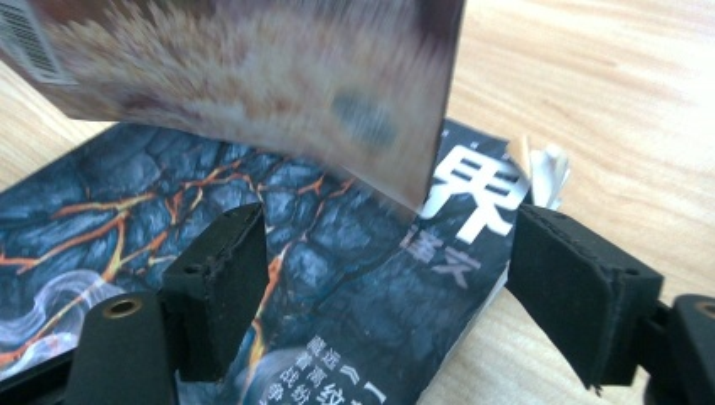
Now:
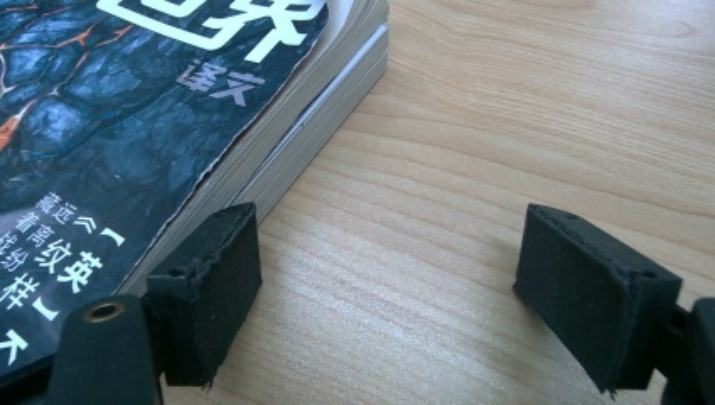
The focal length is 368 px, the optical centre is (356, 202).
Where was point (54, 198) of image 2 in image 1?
[320, 342]
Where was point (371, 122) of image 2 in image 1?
hidden
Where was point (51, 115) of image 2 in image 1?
[305, 260]
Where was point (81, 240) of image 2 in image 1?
[350, 389]
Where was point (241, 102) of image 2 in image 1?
[463, 283]
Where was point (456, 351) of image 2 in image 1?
out of view
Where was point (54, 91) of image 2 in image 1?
[304, 237]
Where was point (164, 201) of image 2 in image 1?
[411, 367]
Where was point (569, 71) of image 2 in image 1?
out of view
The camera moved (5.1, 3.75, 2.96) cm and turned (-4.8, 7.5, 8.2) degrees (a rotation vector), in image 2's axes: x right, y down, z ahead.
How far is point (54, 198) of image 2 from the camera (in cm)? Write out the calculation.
Match in image 1: (320, 342)
Lens distortion: small
Without the rotation = (320, 342) rotated by (4.8, -7.5, -8.2) degrees = (291, 317)
Disparity in x = 291 - 54 = 237 px
Pixels from centre = 291 - 356 = -65 px
Depth = (focal length * move right - pixels from centre * move ahead) / disparity = (368 * 5.1 - (-65) * 2.96) / 237 = (1876.8 - (-192.4)) / 237 = 2069.2 / 237 = 8.7 cm
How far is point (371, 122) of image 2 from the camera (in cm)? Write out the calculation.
Match in image 1: hidden, so can't triangulate
Depth: about 13.3 cm
